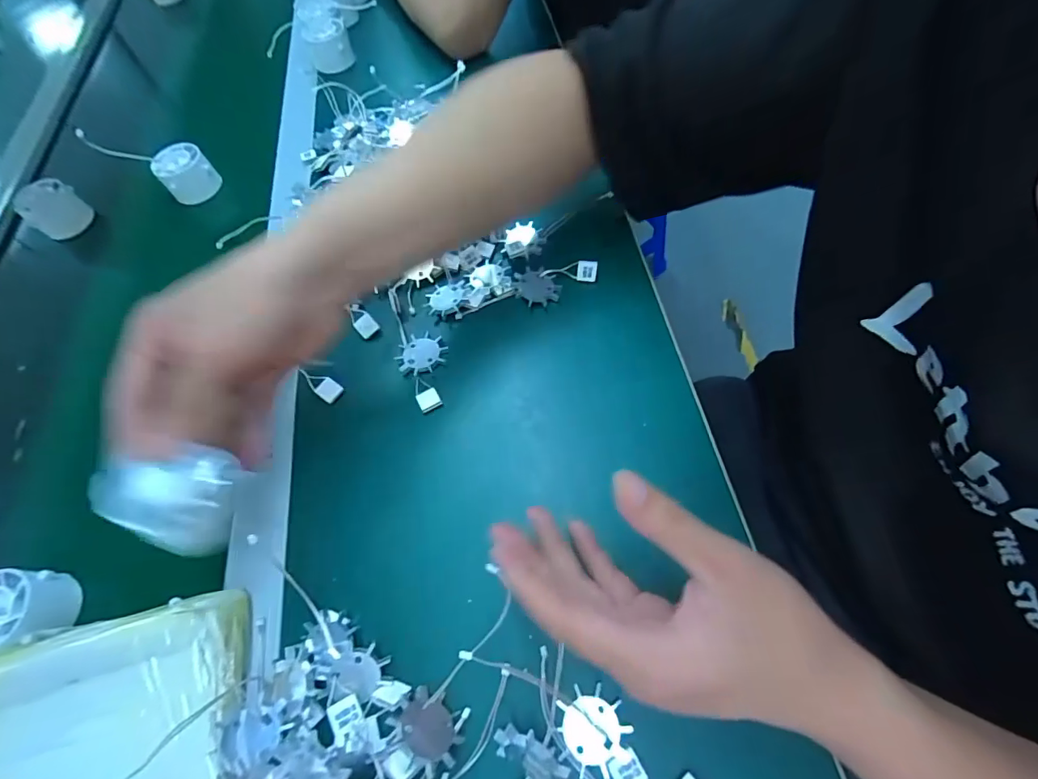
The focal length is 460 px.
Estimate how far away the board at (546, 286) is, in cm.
38.4
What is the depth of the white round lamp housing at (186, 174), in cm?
48.5
